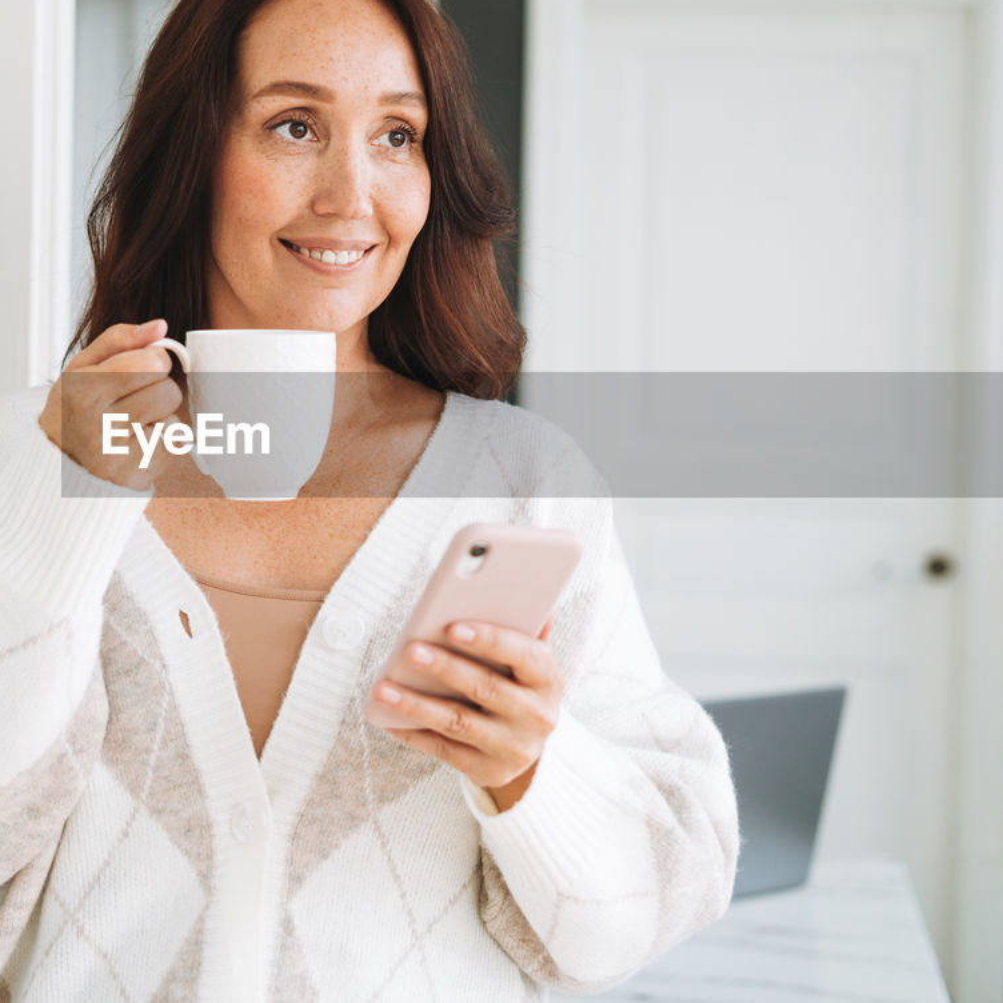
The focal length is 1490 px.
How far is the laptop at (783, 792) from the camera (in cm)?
152.5
